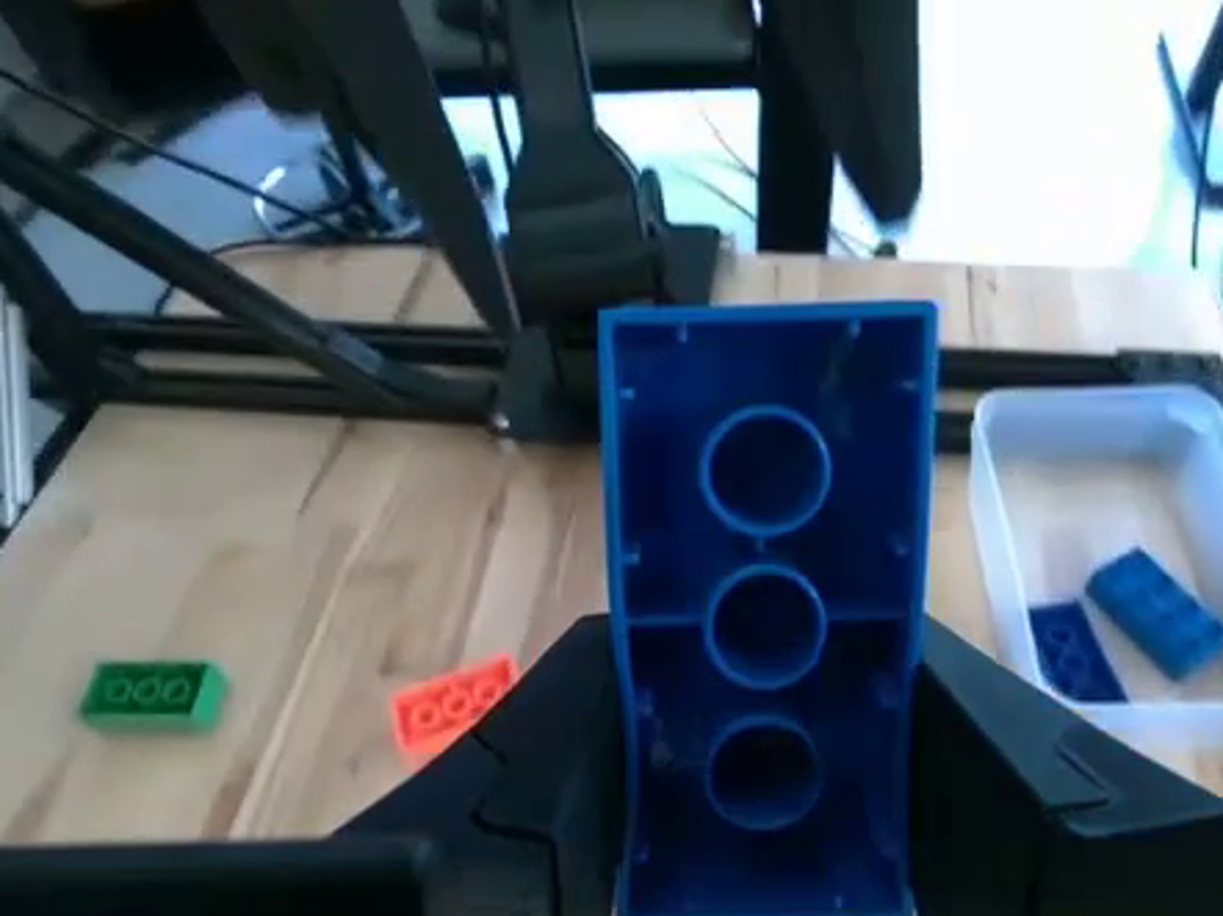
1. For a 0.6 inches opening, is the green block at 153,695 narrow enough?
no
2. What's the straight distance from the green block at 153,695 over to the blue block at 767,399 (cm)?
47.3 centimetres
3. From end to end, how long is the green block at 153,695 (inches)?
2.8 inches
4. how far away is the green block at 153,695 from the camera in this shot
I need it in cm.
45.8 centimetres
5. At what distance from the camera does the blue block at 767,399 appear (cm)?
8.5 centimetres
